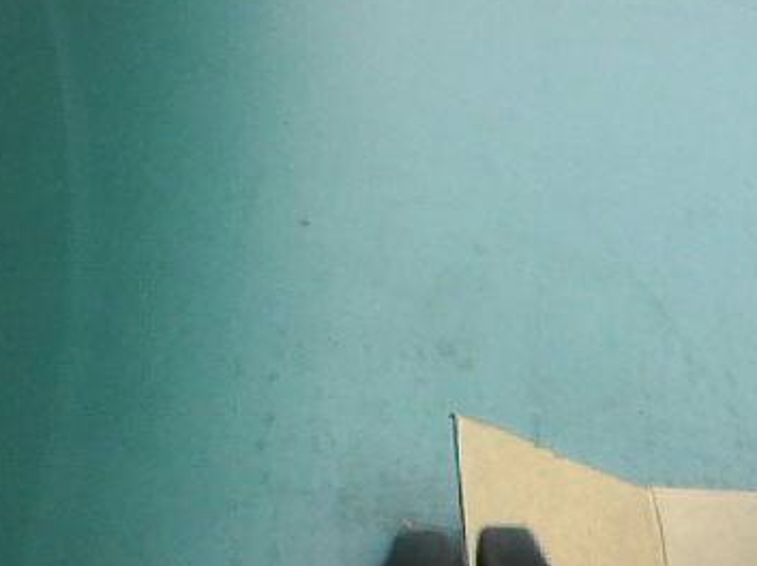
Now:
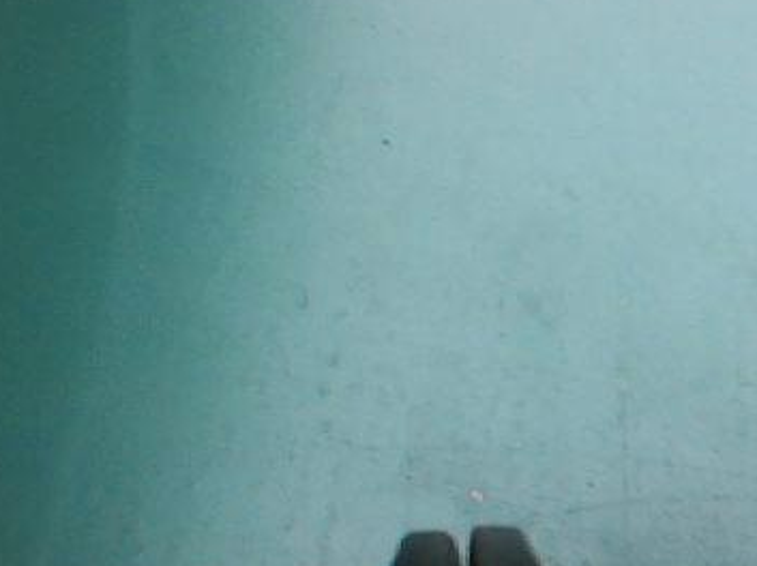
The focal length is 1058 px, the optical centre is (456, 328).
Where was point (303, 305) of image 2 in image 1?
[237, 372]
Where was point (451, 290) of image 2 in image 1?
[372, 344]
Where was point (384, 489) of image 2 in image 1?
[321, 526]
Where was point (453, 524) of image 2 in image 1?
[386, 549]
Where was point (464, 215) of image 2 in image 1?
[379, 278]
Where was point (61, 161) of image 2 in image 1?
[12, 272]
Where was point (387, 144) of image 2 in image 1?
[305, 224]
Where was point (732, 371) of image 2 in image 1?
[638, 389]
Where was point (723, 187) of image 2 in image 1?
[619, 227]
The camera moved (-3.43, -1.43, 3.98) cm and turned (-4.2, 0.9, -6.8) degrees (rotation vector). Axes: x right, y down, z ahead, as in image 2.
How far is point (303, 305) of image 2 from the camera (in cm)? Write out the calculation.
Same point in image 1: (237, 372)
Lens distortion: small
With the camera's turn undone = (237, 372) rotated by (4.2, -0.9, 6.8) degrees = (220, 267)
Shift in x = 220 - 303 = -83 px
Pixels from centre = 220 - 456 = -236 px
Depth = (focal length * move right - pixels from centre * move ahead) / shift = (1058 * (-3.43) - (-236) * 3.98) / (-83) = (-3628.94 - (-939.28)) / (-83) = -2689.66 / (-83) = 32.4 cm
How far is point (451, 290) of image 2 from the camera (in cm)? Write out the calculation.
Same point in image 1: (372, 344)
Lens distortion: small
With the camera's turn undone = (372, 344) rotated by (4.2, -0.9, 6.8) degrees = (358, 255)
Shift in x = 358 - 451 = -93 px
Pixels from centre = 358 - 456 = -98 px
Depth = (focal length * move right - pixels from centre * move ahead) / shift = (1058 * (-3.43) - (-98) * 3.98) / (-93) = (-3628.94 - (-390.04)) / (-93) = -3238.9 / (-93) = 34.8 cm
